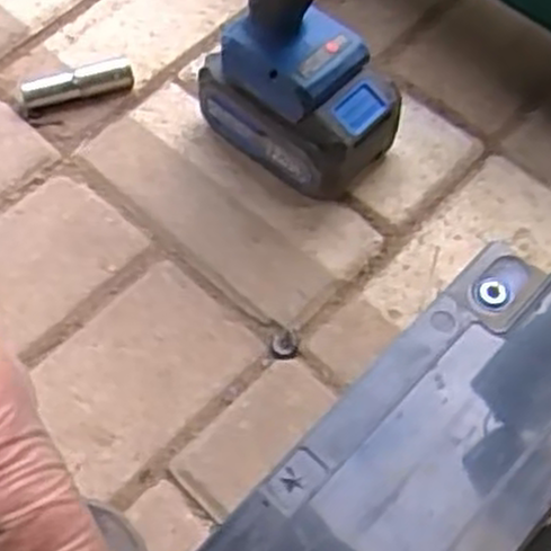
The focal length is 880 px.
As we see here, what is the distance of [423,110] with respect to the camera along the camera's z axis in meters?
0.59

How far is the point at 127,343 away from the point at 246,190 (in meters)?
0.12

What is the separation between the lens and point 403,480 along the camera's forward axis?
0.30 metres

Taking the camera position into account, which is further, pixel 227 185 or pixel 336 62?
pixel 227 185

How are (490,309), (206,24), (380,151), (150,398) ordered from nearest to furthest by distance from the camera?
(490,309), (150,398), (380,151), (206,24)

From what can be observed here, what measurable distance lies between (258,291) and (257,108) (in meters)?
0.11

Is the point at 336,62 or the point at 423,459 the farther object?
the point at 336,62

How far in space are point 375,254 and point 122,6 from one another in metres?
0.27

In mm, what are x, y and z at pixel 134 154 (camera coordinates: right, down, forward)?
(-93, -80, 572)

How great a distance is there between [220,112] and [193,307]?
12.4 centimetres

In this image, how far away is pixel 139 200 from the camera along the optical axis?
0.55 m

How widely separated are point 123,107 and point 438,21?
0.23 metres

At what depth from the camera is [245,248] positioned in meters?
0.53

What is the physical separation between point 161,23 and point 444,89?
8.20 inches

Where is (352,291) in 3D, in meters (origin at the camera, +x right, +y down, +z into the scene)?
(0.044, 0.009, 0.524)

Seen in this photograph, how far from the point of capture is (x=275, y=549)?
0.29m

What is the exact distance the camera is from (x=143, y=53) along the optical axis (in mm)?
614

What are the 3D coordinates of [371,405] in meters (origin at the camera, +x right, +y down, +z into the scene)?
(0.032, 0.044, 0.313)

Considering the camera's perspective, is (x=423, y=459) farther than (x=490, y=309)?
No

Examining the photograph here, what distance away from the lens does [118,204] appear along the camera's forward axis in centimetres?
55.2

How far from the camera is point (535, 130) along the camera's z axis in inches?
23.11

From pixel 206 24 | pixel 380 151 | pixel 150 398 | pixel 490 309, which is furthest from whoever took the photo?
pixel 206 24

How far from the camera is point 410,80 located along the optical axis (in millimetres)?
606
